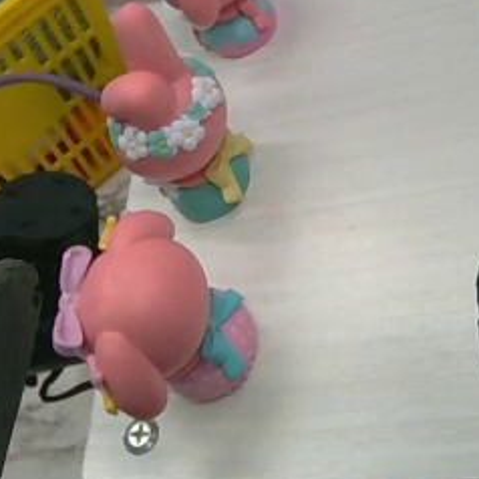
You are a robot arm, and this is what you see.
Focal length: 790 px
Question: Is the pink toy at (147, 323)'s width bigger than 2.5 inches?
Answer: nope

